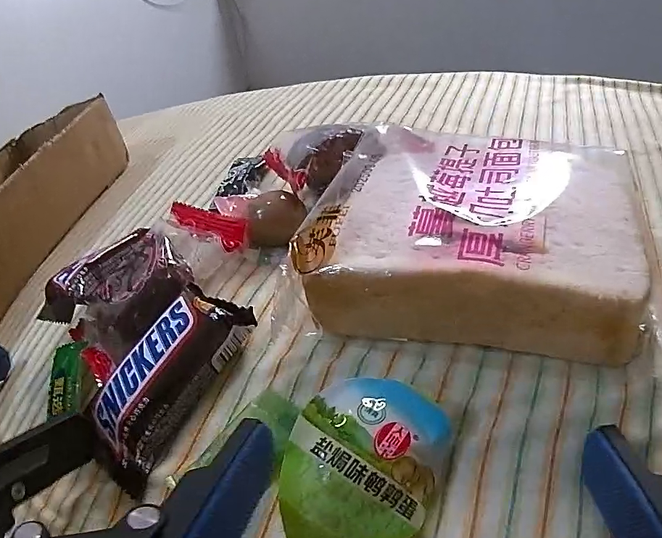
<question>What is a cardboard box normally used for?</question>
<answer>It is used for holding, storing or carrying things.</answer>
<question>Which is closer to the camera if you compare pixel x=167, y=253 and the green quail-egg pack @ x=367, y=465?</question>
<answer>the green quail-egg pack @ x=367, y=465</answer>
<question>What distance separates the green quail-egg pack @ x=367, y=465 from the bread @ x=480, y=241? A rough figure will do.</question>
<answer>approximately 7 centimeters</answer>
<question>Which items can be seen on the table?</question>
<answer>Packaged bread, Snickers, a green snack pack, other wrapped snacks, a cardboard box</answer>
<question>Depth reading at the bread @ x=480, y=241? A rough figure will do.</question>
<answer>approximately 12 centimeters</answer>
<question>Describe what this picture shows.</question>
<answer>A gripper reaches over a striped tablecloth holding a bagged block of bread, a Snickers, a green snack pack and other wrapped snacks, with a cardboard box at the left.</answer>
